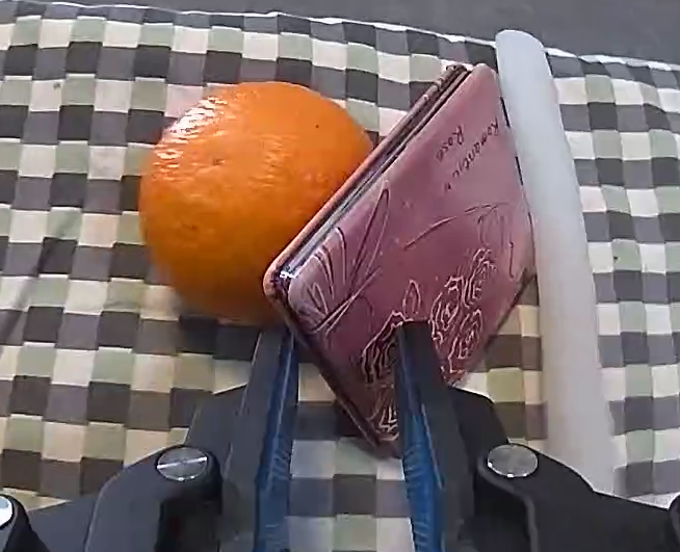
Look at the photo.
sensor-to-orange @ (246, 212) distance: 12.6cm.
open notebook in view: No.
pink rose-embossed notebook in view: Yes.
